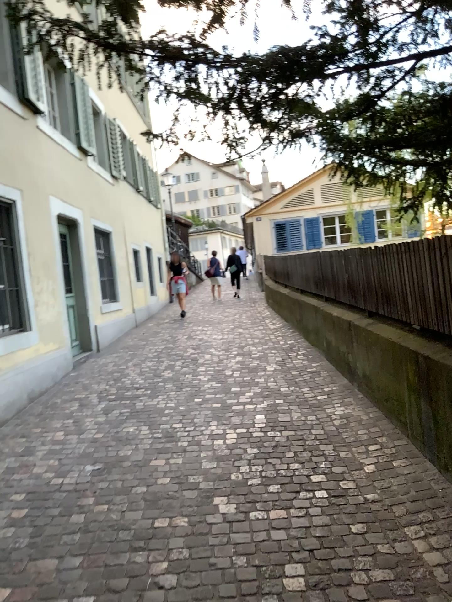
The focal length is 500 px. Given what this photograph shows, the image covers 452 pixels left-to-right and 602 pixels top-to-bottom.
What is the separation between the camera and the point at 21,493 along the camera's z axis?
318 cm

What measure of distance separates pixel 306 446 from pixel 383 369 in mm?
915

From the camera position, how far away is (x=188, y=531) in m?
2.64

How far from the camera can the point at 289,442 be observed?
12.3 ft

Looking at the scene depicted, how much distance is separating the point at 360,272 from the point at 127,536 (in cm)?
293

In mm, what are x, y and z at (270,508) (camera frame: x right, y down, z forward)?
(258, 1204, 2822)

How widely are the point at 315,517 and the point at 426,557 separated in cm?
59

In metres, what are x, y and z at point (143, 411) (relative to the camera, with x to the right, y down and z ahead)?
(-0.76, 1.10, 4.71)

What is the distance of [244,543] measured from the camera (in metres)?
2.51

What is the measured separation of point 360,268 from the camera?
4.48m

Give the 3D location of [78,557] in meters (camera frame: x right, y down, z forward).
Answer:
(-0.73, 1.31, 2.49)

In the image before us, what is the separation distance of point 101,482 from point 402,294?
2444 mm

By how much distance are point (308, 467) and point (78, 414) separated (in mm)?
2431

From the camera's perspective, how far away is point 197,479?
3.24 meters

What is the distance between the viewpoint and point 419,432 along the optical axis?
330cm

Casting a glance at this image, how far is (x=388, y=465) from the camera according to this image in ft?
10.4

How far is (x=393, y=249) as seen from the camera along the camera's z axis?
362cm
